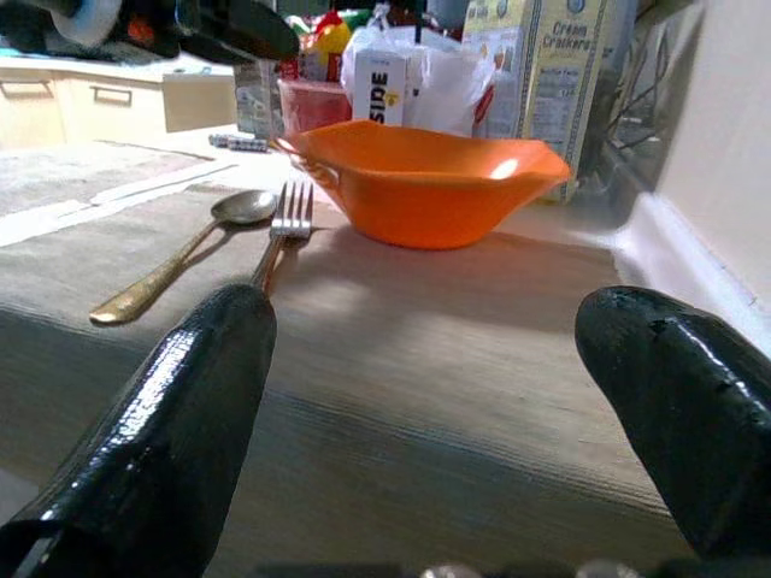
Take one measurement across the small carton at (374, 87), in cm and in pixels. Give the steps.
Real size ≈ 4.3 cm
Edge pixels: (354, 86), (403, 89)
Size in pixels = sqrt((403 - 354)^2 + (89 - 86)^2) = 49 px
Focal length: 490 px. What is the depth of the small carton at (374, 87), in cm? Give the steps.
Distance from the camera = focal length * real size / size in pixels = 490 * 4.3 / 49 = 43.0 cm
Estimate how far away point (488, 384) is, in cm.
17.5
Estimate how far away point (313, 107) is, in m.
0.46
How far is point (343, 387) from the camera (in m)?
0.17
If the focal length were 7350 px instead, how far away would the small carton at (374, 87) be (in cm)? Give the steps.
Distance from the camera = focal length * real size / size in pixels = 7350 * 4.3 / 49 = 645.0 cm
